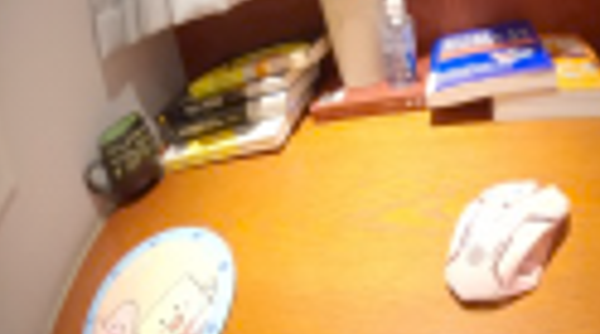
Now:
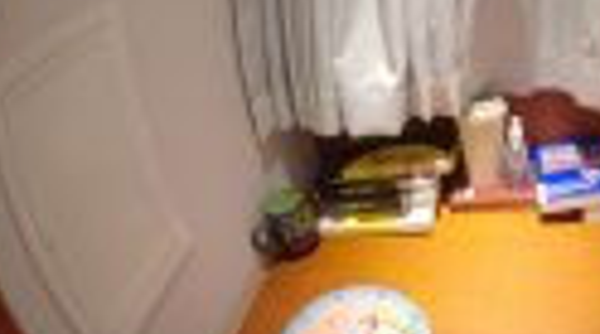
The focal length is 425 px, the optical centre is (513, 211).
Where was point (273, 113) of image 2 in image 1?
[120, 26]
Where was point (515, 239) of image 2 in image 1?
[394, 150]
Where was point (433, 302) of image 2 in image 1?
[253, 242]
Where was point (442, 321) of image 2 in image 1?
[257, 271]
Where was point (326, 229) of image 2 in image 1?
[169, 161]
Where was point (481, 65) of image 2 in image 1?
out of view
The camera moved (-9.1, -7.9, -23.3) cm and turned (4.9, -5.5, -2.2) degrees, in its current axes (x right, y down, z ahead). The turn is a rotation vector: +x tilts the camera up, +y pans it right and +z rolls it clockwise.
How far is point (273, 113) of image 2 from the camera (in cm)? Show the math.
In image 1: (120, 26)
Lens distortion: too large to triangulate
Estimated depth ≈ 64.0 cm
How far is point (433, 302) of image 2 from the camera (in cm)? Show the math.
In image 1: (253, 242)
Lens distortion: too large to triangulate
Estimated depth ≈ 58.4 cm
